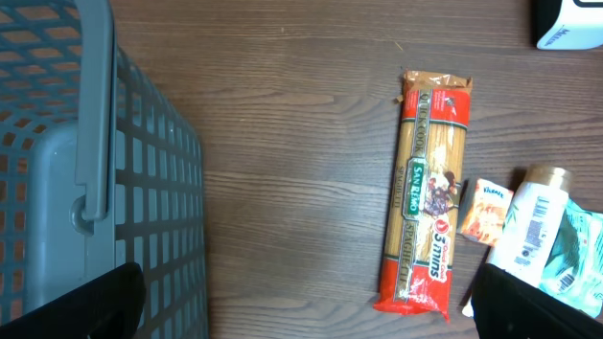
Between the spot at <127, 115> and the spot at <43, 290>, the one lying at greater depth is the spot at <43, 290>.
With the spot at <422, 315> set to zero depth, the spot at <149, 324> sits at -17.6 centimetres.
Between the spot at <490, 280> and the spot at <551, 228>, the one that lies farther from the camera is the spot at <551, 228>.
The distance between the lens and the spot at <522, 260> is 37.2 centimetres.
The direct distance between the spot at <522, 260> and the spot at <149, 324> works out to 40.7 centimetres.
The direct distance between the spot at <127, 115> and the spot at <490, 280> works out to 22.5 centimetres.
